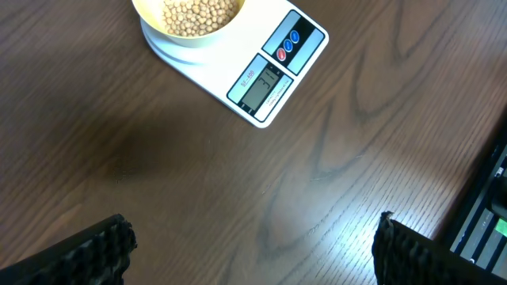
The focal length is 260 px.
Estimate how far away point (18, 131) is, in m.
0.312
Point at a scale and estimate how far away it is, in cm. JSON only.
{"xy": [250, 67], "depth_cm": 31.0}
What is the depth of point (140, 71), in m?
0.327
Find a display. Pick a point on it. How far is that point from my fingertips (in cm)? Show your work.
Where the fingertips would meet: at (253, 233), depth ≈ 9.5 cm
Display: at (263, 85), depth ≈ 31.1 cm
Ahead = object depth - fingertip depth = 31.1 - 9.5 = 21.6 cm
Right of the fingertips ≈ 1.0 cm
Down from the fingertips ≈ -10.2 cm
Distance = sqrt(ahead^2 + right^2 + down^2) = sqrt(21.6^2 + 1.0^2 + (-10.2)^2) = 23.9 cm
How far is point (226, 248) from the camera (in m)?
0.304
